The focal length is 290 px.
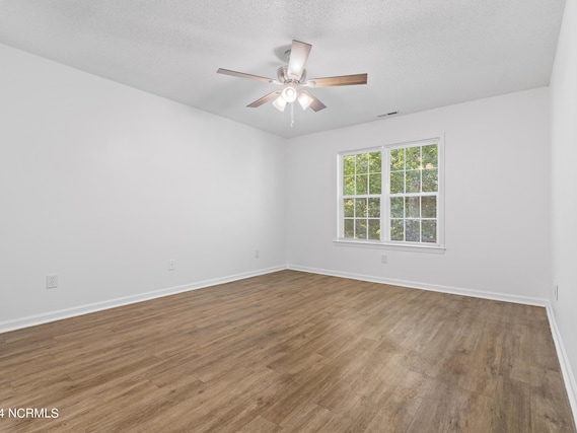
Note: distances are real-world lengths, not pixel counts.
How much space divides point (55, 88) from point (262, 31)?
7.36 feet

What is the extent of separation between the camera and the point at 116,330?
273 centimetres

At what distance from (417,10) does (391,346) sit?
2.61 m

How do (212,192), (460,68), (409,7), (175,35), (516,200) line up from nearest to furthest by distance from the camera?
1. (409,7)
2. (175,35)
3. (460,68)
4. (516,200)
5. (212,192)

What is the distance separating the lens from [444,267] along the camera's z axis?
4.07 m

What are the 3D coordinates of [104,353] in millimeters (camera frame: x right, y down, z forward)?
(-1415, 1057, 2264)

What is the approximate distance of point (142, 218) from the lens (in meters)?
3.71

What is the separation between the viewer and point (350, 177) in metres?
5.18

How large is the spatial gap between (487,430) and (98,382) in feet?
7.32

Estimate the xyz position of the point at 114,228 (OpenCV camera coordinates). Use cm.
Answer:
(-205, 14, 344)

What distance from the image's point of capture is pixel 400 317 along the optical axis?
3026mm

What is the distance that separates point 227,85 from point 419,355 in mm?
3376

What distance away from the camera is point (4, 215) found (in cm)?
271

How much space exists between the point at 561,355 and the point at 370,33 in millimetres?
2906

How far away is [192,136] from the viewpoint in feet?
14.0

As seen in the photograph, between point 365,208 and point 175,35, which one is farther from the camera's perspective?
point 365,208

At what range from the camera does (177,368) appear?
2.04m

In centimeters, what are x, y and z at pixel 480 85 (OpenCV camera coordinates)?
(227, -155, 342)

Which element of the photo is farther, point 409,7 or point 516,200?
point 516,200

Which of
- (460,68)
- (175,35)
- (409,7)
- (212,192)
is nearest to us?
(409,7)

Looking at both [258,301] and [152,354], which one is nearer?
[152,354]

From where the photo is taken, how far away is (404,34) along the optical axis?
2474 millimetres

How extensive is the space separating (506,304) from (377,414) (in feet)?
9.41
